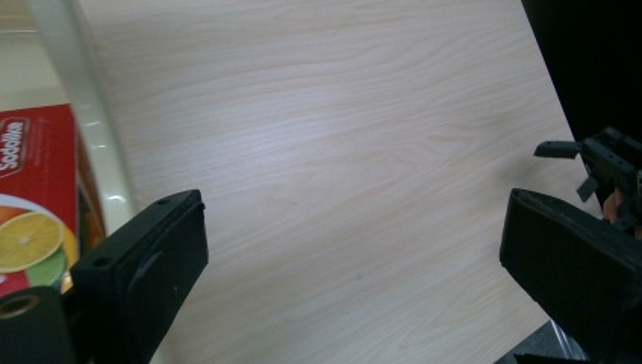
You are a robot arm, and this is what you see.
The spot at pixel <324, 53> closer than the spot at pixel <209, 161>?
No
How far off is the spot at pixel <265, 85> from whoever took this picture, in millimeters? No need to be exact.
312mm
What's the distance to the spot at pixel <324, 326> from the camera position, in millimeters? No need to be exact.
299mm
